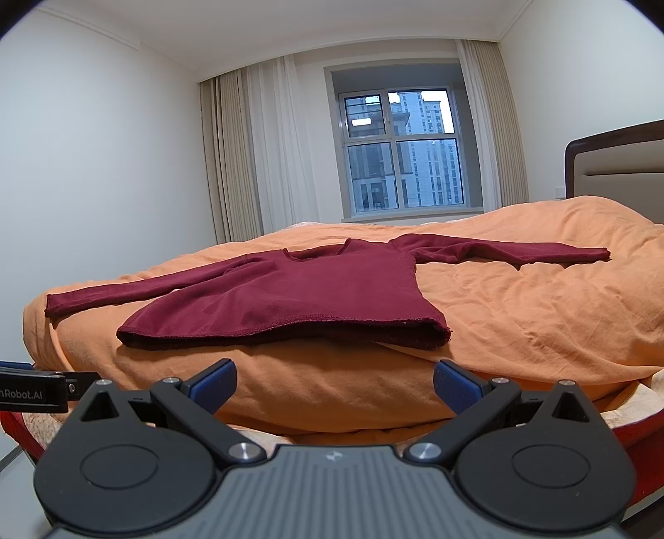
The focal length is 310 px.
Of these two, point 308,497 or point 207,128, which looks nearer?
point 308,497

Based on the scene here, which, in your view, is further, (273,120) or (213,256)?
(273,120)

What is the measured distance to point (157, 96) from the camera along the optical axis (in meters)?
2.060

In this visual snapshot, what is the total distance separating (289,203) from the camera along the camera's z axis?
3.148 metres

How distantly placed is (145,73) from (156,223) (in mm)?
1445

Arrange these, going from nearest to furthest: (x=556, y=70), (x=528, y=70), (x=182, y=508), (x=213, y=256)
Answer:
(x=182, y=508)
(x=213, y=256)
(x=556, y=70)
(x=528, y=70)

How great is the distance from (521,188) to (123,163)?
144.27 inches

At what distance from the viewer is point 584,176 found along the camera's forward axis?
55.27 inches

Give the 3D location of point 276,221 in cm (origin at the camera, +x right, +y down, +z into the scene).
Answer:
(-64.3, -73.6, 320.6)

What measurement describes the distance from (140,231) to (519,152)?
143.11 inches

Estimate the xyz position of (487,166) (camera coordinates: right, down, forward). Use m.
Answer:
(1.543, -1.255, 2.690)

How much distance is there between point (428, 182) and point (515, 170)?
124.1 centimetres

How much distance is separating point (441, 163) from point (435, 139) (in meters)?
0.347

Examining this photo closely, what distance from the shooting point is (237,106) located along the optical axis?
2.931 meters

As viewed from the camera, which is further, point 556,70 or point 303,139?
point 303,139

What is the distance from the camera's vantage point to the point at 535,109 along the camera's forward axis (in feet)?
6.711

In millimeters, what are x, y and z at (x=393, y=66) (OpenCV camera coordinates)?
(656, -2557, 2803)

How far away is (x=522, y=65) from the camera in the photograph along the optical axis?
1951mm

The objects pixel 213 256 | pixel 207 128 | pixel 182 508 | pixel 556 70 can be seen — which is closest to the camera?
pixel 182 508

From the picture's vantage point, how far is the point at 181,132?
2541mm

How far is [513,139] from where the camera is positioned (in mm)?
2556

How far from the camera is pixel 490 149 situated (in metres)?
2.634

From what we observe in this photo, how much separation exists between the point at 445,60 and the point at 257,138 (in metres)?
2.338
